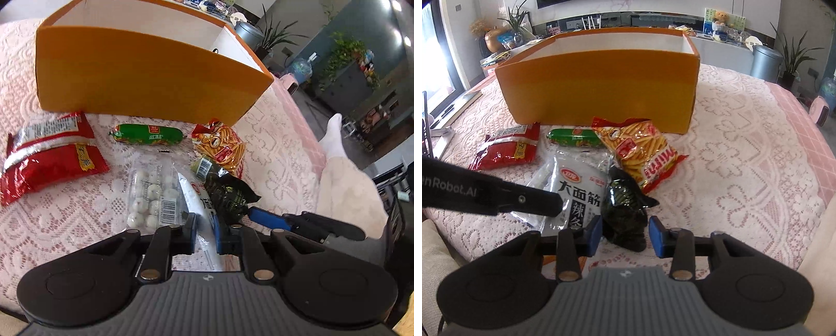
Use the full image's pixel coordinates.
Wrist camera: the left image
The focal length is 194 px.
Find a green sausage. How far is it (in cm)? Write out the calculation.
Pixel: (147, 134)
Opposite edges: (146, 145), (146, 124)
Size in pixels = 145 - 124 = 21 px
Physical size ≈ 2.3 cm
Distance from the camera = focal length * physical size / size in pixels = 194 * 2.3 / 21 = 21.2 cm
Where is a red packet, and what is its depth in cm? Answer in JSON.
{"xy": [50, 161], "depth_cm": 13.3}
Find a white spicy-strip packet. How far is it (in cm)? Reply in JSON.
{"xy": [196, 199], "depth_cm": 14.7}
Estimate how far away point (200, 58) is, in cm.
17.9
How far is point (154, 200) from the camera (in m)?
0.180
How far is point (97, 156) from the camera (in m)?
0.177
